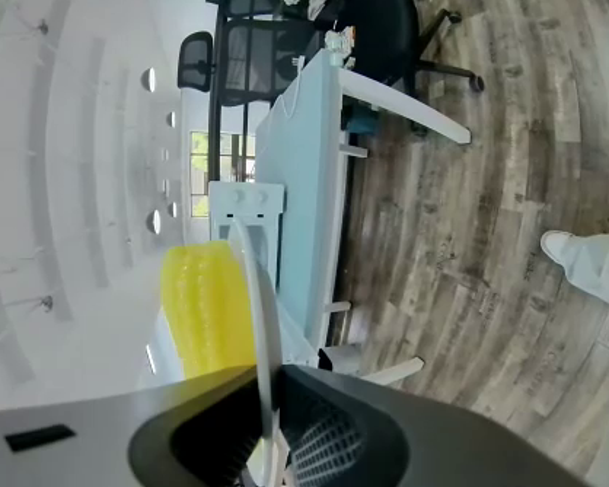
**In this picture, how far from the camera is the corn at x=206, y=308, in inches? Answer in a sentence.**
Measured from the camera, the corn at x=206, y=308 is 3.9 inches away.

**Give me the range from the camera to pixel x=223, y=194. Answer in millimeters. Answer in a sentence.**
From the lens, pixel x=223, y=194 is about 648 millimeters away.

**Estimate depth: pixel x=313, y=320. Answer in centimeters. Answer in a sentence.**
From where the picture was taken, pixel x=313, y=320 is about 62.1 centimeters away.

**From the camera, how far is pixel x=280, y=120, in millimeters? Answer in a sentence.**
From the lens, pixel x=280, y=120 is about 786 millimeters away.

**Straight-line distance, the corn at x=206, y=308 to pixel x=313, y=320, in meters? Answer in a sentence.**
The segment joining the corn at x=206, y=308 and pixel x=313, y=320 has a length of 0.562 meters.

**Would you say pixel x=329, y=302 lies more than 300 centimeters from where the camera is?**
No.

